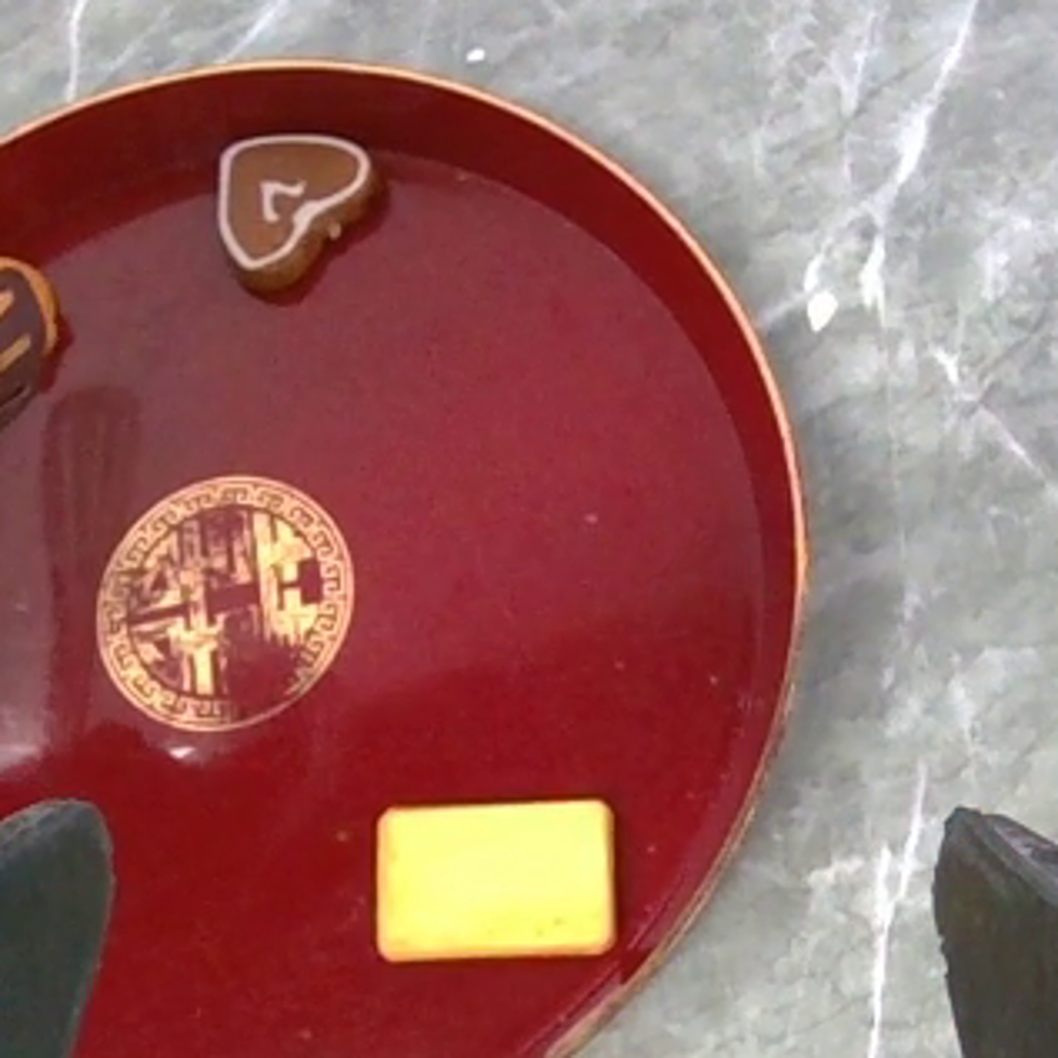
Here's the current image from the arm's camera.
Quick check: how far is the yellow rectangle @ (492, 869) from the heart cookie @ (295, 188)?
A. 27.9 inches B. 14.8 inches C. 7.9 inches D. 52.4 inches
C
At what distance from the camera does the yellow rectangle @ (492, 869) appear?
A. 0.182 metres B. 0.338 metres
B
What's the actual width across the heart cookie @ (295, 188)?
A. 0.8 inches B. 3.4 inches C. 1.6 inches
C
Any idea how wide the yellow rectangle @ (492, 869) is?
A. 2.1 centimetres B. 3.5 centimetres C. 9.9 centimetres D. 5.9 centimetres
B
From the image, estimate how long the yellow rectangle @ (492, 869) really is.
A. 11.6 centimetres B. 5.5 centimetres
B
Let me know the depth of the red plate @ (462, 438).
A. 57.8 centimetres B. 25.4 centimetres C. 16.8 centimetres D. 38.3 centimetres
D
